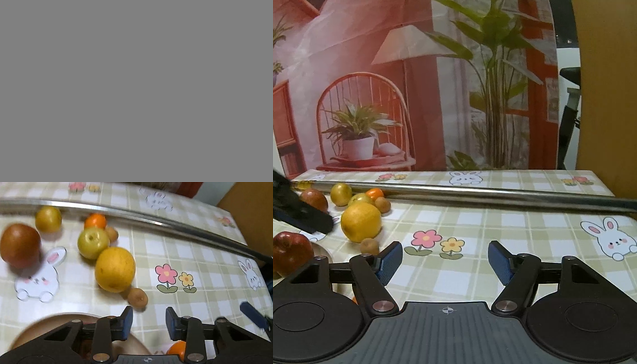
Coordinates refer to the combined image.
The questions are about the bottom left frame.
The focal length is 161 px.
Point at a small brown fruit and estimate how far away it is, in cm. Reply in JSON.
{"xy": [138, 297], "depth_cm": 20.7}
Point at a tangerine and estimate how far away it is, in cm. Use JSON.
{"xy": [95, 220], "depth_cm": 23.3}
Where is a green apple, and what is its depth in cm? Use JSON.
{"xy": [92, 243], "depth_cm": 20.5}
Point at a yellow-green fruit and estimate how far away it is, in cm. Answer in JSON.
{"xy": [48, 218], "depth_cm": 19.7}
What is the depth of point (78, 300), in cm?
19.8
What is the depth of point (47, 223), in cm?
19.7
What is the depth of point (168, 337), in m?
0.218
